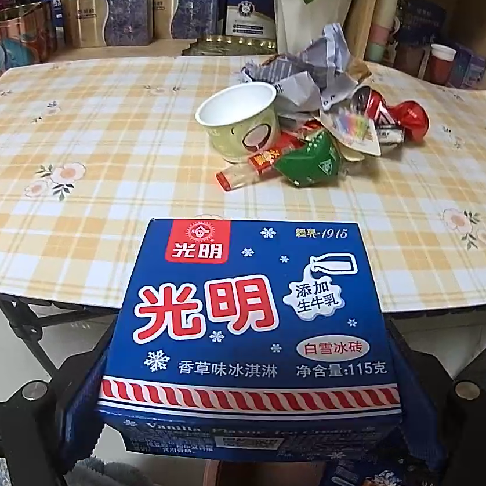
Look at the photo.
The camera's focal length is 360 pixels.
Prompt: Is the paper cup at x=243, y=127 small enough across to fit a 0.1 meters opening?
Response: yes

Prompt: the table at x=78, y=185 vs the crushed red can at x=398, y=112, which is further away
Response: the crushed red can

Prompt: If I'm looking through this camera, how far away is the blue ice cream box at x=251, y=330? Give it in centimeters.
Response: 10.2 centimeters

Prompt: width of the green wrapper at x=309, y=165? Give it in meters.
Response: 0.058 meters

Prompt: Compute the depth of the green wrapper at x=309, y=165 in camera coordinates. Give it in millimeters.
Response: 334 millimeters

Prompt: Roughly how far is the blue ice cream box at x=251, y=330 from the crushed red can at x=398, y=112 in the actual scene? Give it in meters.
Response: 0.439 meters

